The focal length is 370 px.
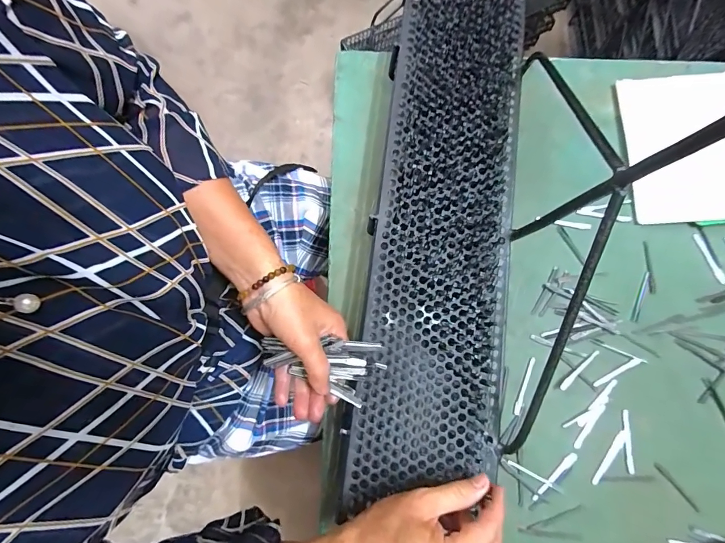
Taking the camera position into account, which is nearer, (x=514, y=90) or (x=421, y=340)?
(x=421, y=340)

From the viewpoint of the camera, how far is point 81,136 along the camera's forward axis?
0.692 feet

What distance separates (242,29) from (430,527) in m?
1.475

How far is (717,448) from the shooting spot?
0.427 m

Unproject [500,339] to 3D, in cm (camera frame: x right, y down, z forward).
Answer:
(13.8, 6.8, 37.1)

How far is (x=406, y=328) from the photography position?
373mm

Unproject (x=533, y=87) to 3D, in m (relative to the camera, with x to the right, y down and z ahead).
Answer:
(0.221, -0.237, 0.480)

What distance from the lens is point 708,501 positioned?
0.418 metres

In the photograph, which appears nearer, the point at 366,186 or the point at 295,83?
the point at 366,186

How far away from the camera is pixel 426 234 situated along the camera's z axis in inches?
15.37

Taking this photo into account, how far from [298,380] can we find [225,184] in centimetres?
19.3

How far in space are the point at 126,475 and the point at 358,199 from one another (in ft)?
1.142

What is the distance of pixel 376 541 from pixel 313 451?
0.826 metres

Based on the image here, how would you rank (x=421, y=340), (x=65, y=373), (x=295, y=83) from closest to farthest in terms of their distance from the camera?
1. (x=65, y=373)
2. (x=421, y=340)
3. (x=295, y=83)

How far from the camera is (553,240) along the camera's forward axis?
46.2 cm

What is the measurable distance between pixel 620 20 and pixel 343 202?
1.126 m

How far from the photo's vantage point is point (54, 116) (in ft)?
0.652

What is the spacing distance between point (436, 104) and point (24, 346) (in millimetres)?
403

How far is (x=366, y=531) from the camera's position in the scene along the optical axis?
0.940 feet

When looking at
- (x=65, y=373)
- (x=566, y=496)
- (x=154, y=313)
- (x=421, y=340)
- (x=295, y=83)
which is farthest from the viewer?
(x=295, y=83)

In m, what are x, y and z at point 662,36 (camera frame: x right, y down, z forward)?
(0.740, -0.581, 0.917)

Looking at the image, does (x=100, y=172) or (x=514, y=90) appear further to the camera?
(x=514, y=90)

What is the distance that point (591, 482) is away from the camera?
419 mm
